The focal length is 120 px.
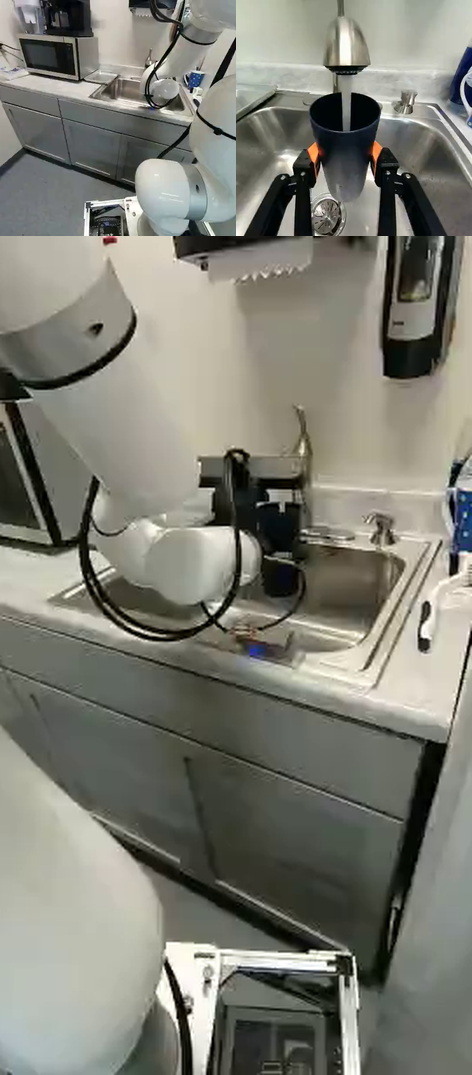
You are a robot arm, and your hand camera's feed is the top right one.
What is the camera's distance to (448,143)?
0.908 feet

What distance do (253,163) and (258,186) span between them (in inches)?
3.01

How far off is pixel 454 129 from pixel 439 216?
20.2 centimetres

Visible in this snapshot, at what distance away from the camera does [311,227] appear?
76 millimetres

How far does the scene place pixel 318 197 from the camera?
35.4 centimetres

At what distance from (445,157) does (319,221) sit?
365 mm

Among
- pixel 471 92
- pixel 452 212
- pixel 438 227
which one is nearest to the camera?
pixel 438 227

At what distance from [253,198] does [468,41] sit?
30.32 inches

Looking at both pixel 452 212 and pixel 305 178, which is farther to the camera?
pixel 452 212

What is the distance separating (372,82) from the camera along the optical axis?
420mm

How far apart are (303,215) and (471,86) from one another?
0.434 metres

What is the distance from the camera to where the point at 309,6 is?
1.100 ft

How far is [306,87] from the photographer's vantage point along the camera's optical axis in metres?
0.450

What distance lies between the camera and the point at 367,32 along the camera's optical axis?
0.364 m

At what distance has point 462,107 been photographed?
0.354 meters

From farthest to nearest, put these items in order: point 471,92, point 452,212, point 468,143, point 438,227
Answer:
point 471,92, point 468,143, point 452,212, point 438,227

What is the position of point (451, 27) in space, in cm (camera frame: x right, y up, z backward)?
(26.1, 24.3, -33.9)

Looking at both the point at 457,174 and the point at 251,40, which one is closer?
the point at 457,174

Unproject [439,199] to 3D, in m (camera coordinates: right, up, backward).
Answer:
(0.183, -0.175, -0.255)

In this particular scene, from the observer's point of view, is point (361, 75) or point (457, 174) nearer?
point (457, 174)

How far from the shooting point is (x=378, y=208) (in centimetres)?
33.7

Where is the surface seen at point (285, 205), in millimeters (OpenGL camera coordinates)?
(-68, -87, -107)

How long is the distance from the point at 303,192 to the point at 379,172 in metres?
0.079
